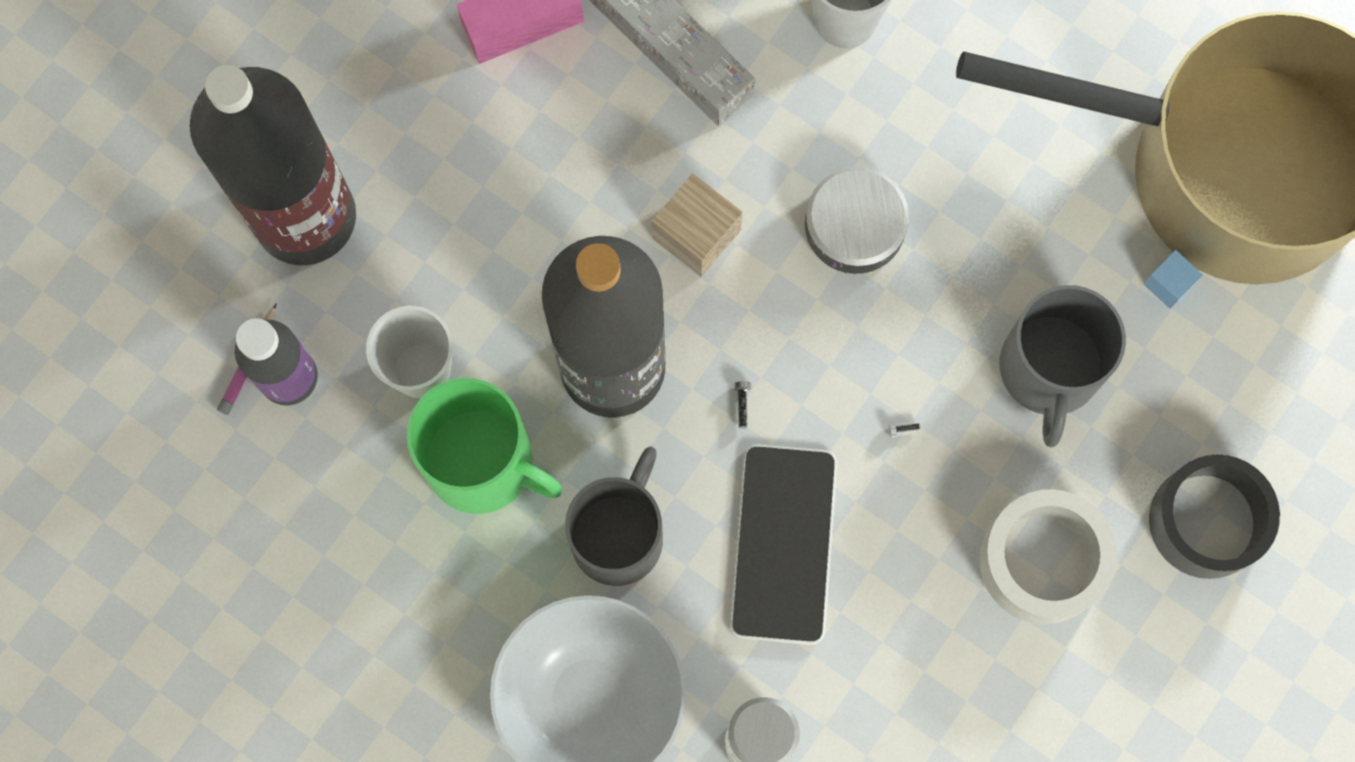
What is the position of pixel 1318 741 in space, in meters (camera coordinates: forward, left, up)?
(1.690, -0.512, -0.288)

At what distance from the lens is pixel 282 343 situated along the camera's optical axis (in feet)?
5.40

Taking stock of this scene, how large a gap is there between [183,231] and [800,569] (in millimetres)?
591

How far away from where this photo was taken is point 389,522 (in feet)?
5.68

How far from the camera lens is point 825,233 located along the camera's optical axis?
5.730 feet

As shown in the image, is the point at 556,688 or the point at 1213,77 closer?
the point at 556,688

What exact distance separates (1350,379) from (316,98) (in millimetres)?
902

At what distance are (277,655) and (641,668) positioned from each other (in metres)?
0.29

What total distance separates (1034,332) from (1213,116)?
0.810 ft

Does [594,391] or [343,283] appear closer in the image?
[594,391]

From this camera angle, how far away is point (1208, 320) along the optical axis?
176.5 cm

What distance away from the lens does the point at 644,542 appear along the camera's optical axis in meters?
1.72

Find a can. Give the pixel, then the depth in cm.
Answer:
[857,220], 174.9 cm

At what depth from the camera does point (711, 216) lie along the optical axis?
5.680 ft

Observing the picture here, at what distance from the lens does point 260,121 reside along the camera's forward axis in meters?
1.52

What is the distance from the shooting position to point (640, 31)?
178.1 cm

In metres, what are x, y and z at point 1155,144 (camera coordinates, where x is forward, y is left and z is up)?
(1.708, -0.385, 0.191)
